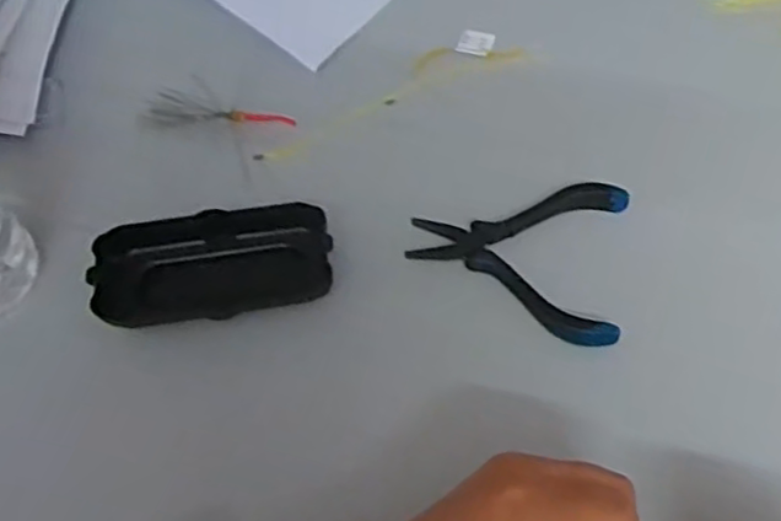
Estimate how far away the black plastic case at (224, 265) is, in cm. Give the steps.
Edges: (85, 276), (332, 252)
Real size parallel to the image plane ≈ 12.3 cm
Apparent size = √((332 - 85)² + (276 - 252)²) = 248 px
Focal length ≈ 810 px
Depth = focal length × real size / apparent size = 810 × 12.3 / 248 = 40.2 cm
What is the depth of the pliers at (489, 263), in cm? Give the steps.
Edges: (413, 218), (617, 341)
Real size parallel to the image plane ≈ 12.5 cm
Apparent size = √((617 - 413)² + (341 - 218)²) = 238 px
Depth = focal length × real size / apparent size = 810 × 12.5 / 238 = 42.5 cm
